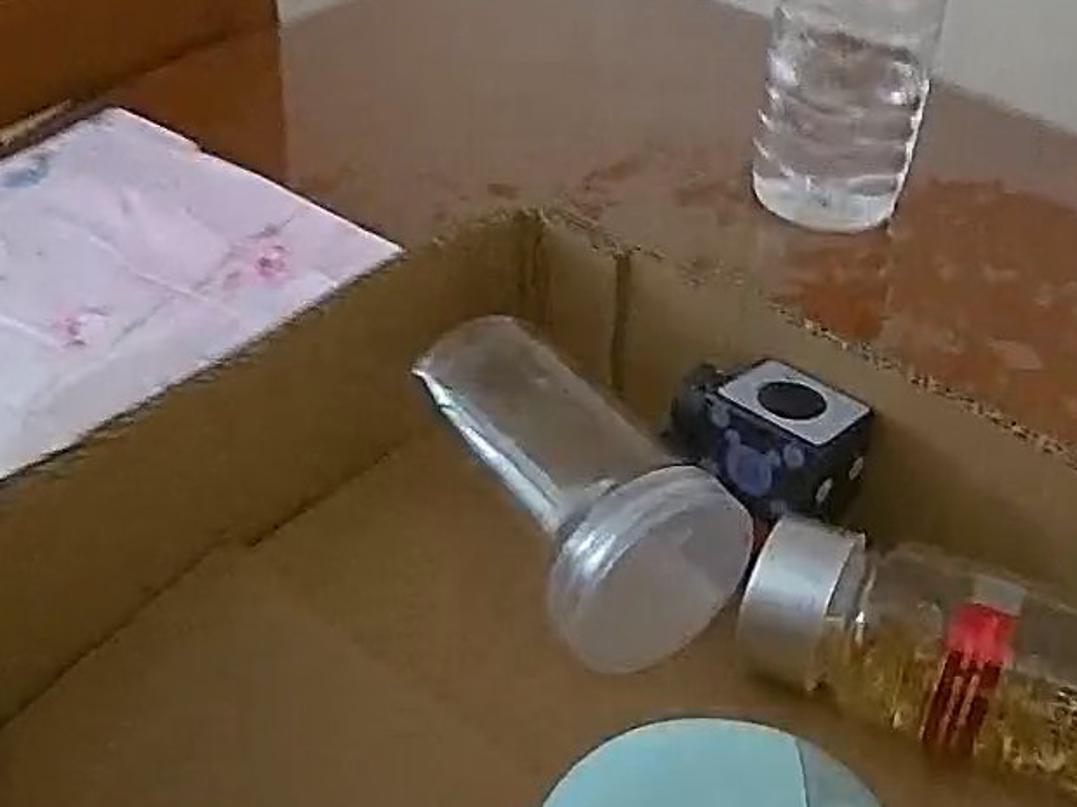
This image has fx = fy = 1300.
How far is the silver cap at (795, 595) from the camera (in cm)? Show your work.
Real size ≈ 3.8 cm
Edge pixels: (766, 676), (822, 524)
Size in pixels = sqrt((822 - 766)^2 + (676 - 524)^2) = 162 px
Distance = focal length * real size / size in pixels = 1300 * 3.8 / 162 = 30.5 cm
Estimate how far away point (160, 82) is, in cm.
58.1
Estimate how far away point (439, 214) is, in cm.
49.7
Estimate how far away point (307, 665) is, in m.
0.314
